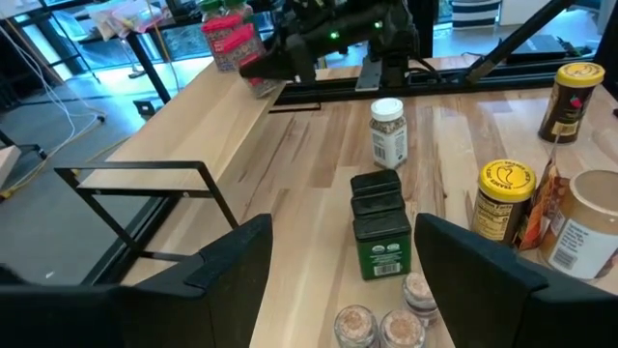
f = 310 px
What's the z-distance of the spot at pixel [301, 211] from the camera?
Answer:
48.0 cm
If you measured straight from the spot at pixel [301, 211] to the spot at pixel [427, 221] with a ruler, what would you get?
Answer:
38.8 cm
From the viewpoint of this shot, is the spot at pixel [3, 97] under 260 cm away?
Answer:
no
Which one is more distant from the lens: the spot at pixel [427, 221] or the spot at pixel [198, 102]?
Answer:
the spot at pixel [198, 102]
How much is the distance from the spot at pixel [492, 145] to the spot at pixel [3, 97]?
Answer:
509.2 cm
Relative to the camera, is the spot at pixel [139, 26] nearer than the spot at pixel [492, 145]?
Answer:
no
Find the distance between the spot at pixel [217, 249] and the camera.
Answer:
7.7 cm
